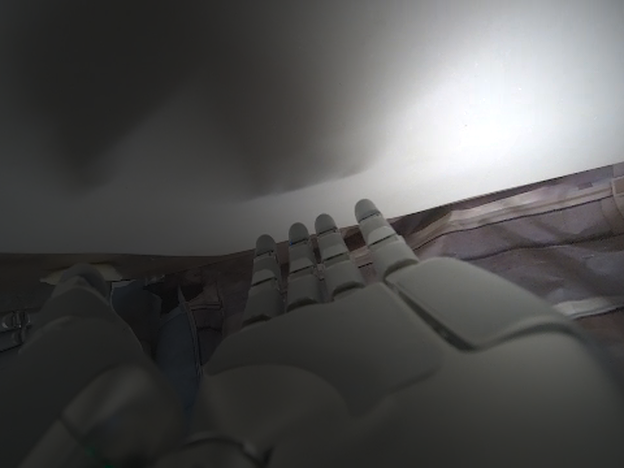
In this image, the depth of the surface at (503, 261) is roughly 20.0 in.
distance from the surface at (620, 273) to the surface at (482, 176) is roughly 10.9 in
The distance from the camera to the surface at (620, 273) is 17.1 in.
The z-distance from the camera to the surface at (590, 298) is 17.4 in.
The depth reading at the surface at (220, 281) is 29.6 in.
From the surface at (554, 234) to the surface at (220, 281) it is 26.4 in.
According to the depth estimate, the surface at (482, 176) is 12.4 in from the camera.
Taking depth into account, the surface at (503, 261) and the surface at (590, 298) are 4.0 in apart.
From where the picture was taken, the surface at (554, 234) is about 19.0 in away.
